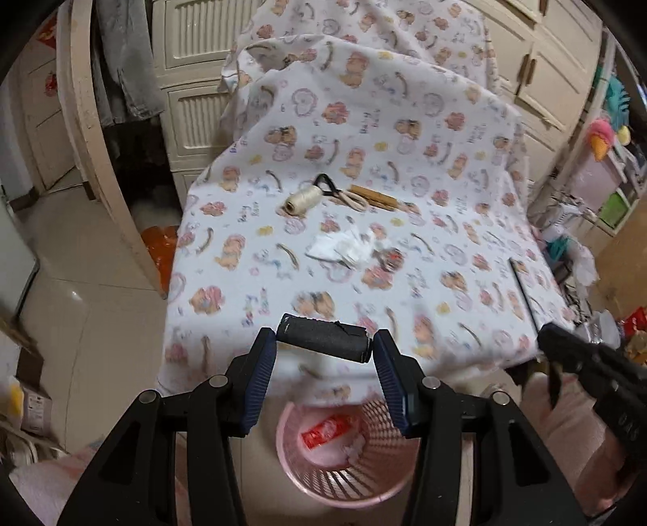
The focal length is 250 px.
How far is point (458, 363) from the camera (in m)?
0.205
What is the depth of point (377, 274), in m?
0.253
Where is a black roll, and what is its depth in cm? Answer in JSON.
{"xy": [333, 338], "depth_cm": 11.9}
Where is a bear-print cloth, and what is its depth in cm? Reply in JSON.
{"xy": [400, 126], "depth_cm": 27.5}
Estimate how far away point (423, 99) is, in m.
0.240
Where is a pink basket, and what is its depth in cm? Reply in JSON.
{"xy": [324, 474], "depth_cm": 39.0}
